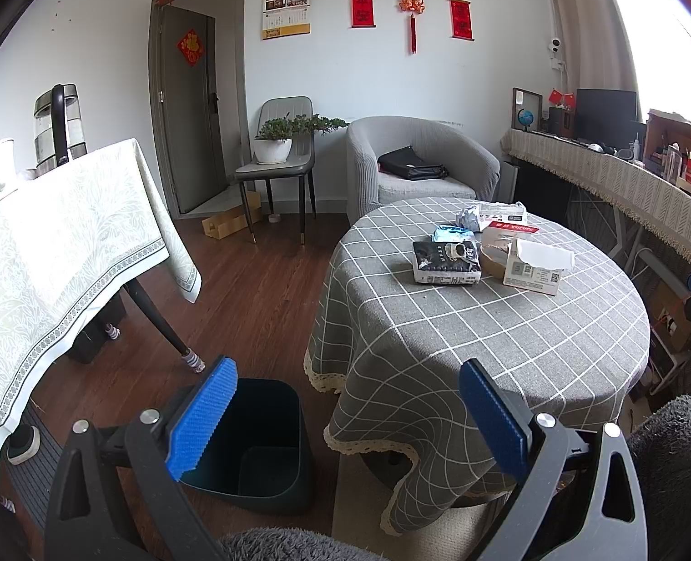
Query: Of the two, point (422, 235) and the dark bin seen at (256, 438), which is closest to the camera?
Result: point (422, 235)
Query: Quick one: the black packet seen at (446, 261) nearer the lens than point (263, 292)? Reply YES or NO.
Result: YES
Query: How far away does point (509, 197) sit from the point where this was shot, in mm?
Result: approx. 1467 millimeters
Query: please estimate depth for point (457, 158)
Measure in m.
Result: approx. 1.281 meters
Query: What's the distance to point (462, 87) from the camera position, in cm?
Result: approx. 133.8 centimeters
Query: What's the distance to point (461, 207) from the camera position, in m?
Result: approx. 0.509 meters
